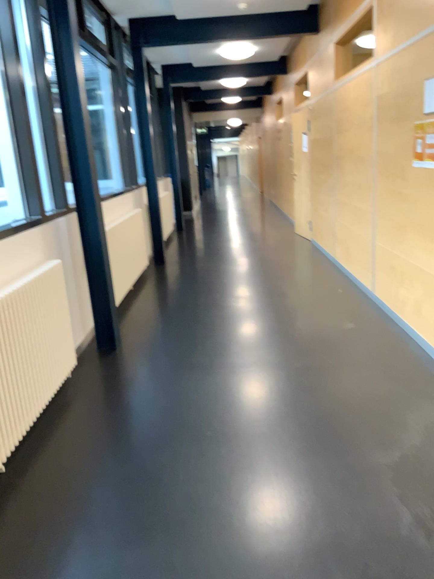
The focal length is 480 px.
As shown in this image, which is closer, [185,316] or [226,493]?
[226,493]

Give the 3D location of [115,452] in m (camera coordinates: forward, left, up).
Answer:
(2.47, 0.51, -0.86)

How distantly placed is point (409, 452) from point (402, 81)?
101 inches

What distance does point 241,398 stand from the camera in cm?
292

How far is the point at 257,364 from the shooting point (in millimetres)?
3367

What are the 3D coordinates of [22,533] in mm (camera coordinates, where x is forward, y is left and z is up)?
(1943, 777, -1007)

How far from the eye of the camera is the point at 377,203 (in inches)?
157

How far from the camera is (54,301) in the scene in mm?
3023

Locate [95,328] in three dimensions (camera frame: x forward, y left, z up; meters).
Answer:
(3.82, 0.96, -0.35)

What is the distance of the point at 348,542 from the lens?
5.87 feet

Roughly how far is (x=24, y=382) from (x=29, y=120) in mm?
1779

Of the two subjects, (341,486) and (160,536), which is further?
(341,486)

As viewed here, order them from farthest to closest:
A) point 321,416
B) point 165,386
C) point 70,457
point 165,386 > point 321,416 > point 70,457

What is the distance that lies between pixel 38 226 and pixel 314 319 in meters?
2.33

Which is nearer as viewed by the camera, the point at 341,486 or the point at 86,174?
the point at 341,486

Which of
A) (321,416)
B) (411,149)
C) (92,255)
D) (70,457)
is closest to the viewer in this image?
(70,457)

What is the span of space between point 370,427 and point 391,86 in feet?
8.86

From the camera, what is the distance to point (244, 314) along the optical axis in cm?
435

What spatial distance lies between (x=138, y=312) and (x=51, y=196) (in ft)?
4.93

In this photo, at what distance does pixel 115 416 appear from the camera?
9.24 feet

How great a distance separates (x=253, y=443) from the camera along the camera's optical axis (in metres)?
2.46

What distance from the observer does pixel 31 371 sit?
260cm

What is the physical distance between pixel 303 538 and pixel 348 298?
9.86ft
